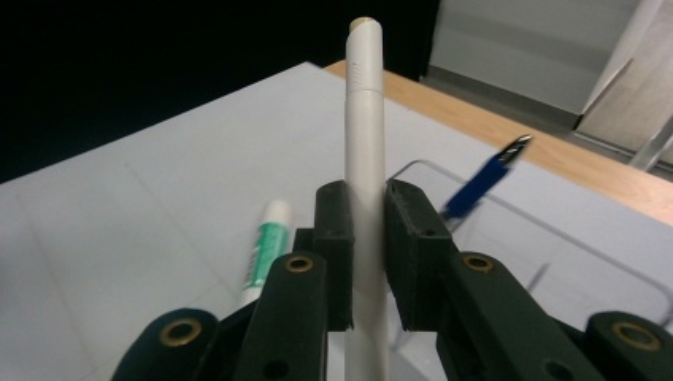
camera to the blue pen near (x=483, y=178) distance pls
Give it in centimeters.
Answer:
17.1 cm.
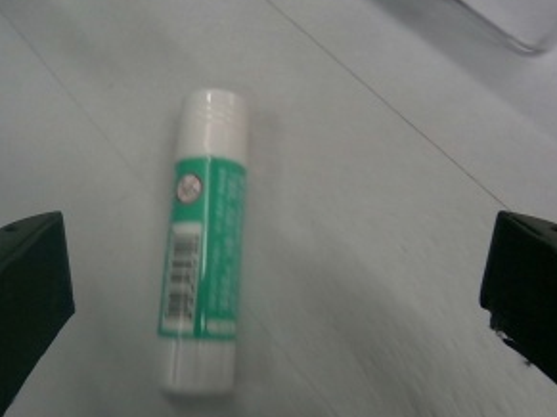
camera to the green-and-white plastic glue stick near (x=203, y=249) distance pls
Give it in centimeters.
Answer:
12.7 cm.
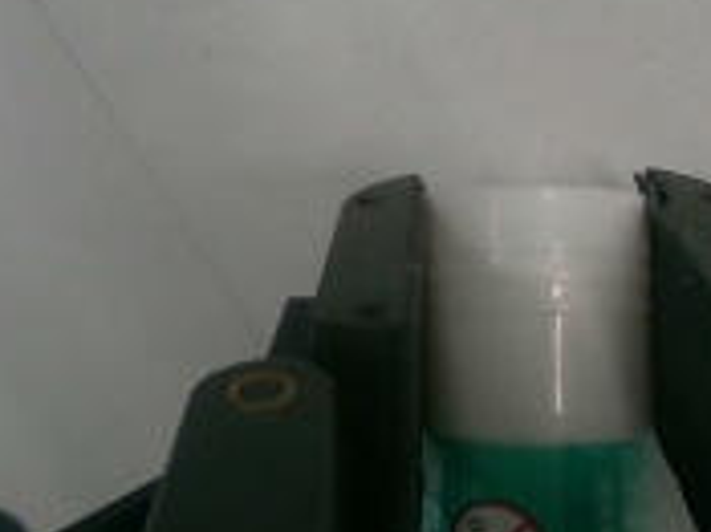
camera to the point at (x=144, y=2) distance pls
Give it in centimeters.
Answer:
12.4 cm.
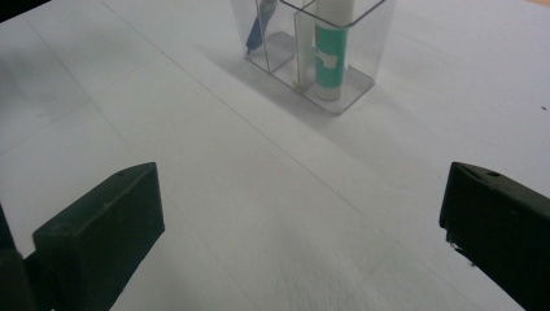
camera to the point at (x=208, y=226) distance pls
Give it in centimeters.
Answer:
20.5 cm.
